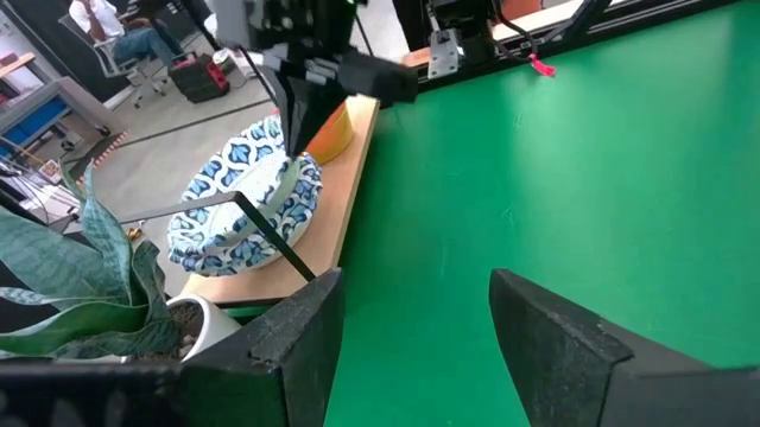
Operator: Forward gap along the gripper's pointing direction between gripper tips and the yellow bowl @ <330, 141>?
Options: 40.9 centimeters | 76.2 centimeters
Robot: 40.9 centimeters
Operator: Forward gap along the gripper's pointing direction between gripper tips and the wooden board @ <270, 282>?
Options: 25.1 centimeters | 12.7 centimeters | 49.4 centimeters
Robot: 25.1 centimeters
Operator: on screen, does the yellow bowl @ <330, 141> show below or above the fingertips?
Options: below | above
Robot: above
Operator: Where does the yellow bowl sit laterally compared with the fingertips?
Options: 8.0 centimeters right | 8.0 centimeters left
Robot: 8.0 centimeters left
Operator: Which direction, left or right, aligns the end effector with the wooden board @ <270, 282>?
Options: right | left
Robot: left
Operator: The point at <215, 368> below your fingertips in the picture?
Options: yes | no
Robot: yes
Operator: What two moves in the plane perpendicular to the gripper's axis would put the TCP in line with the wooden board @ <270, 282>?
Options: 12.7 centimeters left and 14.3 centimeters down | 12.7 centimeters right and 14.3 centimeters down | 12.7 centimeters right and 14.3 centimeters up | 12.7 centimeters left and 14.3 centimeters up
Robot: 12.7 centimeters left and 14.3 centimeters down
